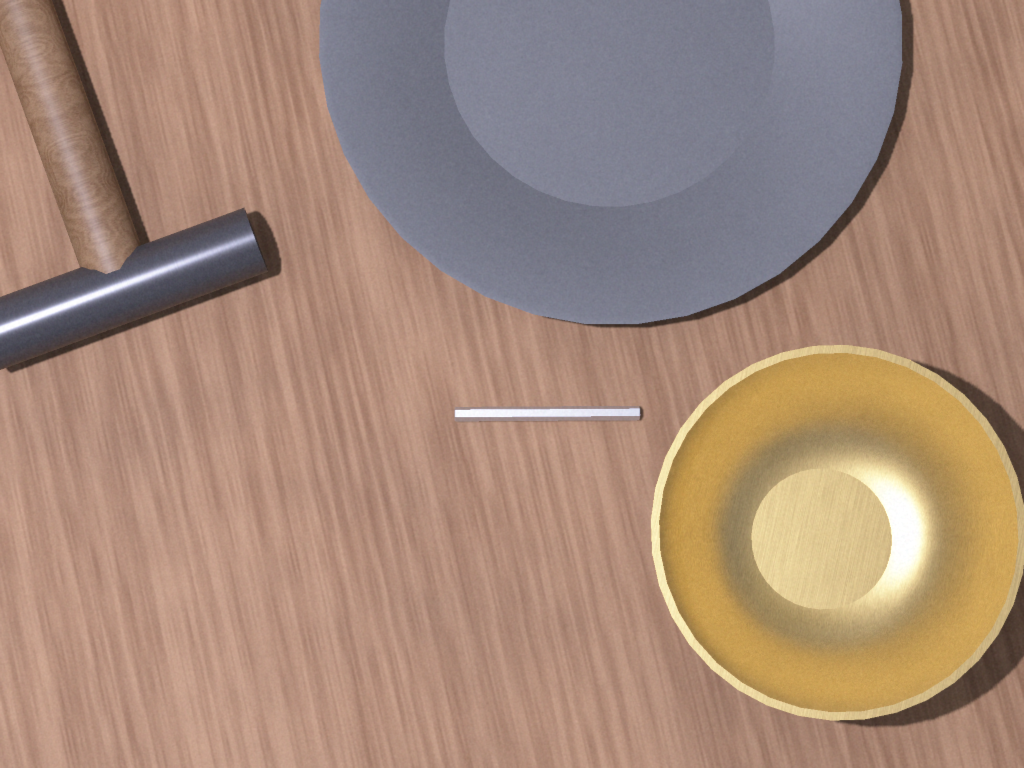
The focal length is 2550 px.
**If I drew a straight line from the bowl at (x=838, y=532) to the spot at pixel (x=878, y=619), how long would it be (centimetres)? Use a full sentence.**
The estimated distance from the spot at pixel (x=878, y=619) to the bowl at (x=838, y=532) is 3.7 centimeters.

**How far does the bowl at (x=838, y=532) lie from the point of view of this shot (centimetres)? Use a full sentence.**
The picture puts the bowl at (x=838, y=532) at a depth of 98.6 centimeters.

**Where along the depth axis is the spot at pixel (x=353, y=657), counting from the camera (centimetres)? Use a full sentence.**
From the look of it, the spot at pixel (x=353, y=657) is 98.3 centimeters from the camera.

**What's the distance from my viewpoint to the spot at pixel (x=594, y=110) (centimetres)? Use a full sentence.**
Measured from the camera, the spot at pixel (x=594, y=110) is 100.5 centimeters away.

